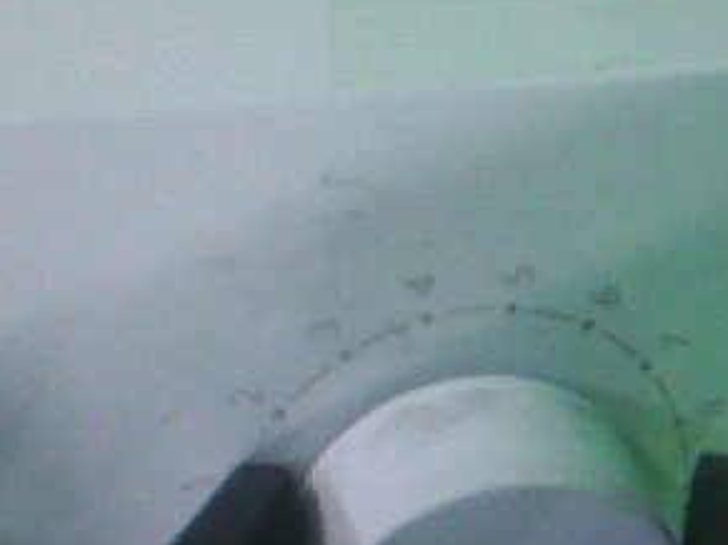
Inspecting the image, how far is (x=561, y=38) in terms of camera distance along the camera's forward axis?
0.115m

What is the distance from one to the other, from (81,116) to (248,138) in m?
0.013

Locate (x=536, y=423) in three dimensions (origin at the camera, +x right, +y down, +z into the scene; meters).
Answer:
(0.015, 0.013, 0.110)

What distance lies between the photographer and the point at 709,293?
0.378ft

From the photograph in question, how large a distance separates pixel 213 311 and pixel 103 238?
11 millimetres

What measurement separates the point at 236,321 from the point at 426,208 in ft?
0.063

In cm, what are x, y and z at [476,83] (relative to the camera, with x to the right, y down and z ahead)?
(0.9, -1.6, 10.5)

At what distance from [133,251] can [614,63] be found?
44 millimetres

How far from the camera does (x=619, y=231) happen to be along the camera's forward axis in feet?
0.363

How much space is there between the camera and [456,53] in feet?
0.367

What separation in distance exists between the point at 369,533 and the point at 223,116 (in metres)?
0.036

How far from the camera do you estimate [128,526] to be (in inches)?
4.64

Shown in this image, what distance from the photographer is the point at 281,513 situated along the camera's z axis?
4.35 inches

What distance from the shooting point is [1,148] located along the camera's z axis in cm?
10.1

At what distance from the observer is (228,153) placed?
0.103 meters

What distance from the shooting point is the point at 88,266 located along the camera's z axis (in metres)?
0.106

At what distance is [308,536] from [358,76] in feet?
0.133

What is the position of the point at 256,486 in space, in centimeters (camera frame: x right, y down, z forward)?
(-0.9, 1.9, 11.3)
